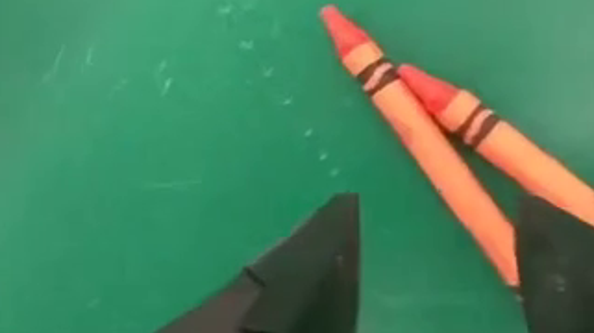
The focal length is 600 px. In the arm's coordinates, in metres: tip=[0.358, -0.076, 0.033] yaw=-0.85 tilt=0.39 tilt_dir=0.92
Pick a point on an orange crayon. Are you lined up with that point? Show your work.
Orange crayon: pixel (472, 204)
Going straight down, the gripper lands at: (440, 203)
Offset right in the image ≈ 0.008 m
Offset up in the image ≈ 0.000 m
Image right, in the arm's axes = (cos(yaw), sin(yaw)) = (cos(-0.85), sin(-0.85)) = (0.660, -0.751)
Image up, in the arm's axes = (-sin(yaw), cos(yaw)) = (0.751, 0.660)
Move = offset right · image right + offset up · image up = 0.008 · (0.660, -0.751) + 0.000 · (0.751, 0.660) = (0.005, -0.006) m
Target = tip + move = (0.358, -0.076) + (0.005, -0.006) = (0.363, -0.082) m
Distance to move = √(0.005² + (-0.006)²) = 0.008 m
Lined up (within 0.02 m)? 0.008 < 0.02, so yes
